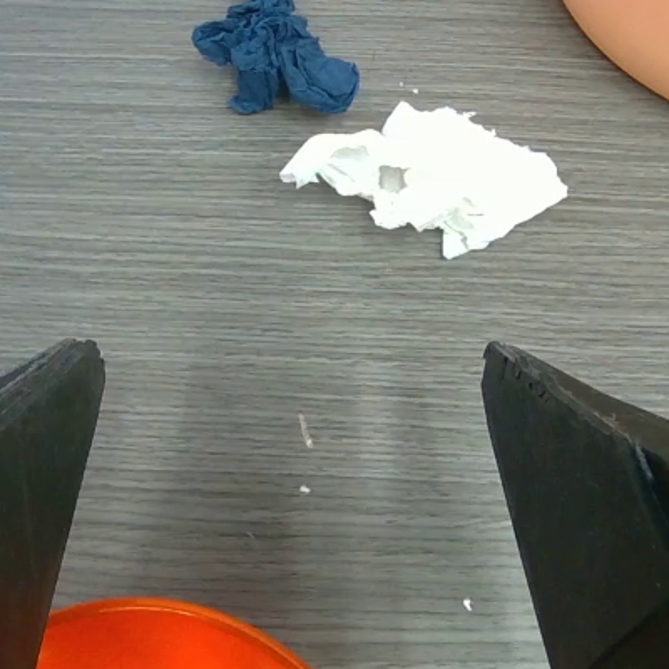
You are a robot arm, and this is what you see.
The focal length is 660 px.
1. If every pixel's x is replaced by image width minus x, does the white scrap located at (432, 179) then sit to the right or left of the blue scrap located at (270, 51)?
left
2. To shift a zoomed-in viewing window from the blue scrap located at (270, 51) over to the white scrap located at (432, 179), would the window move left or right?
right
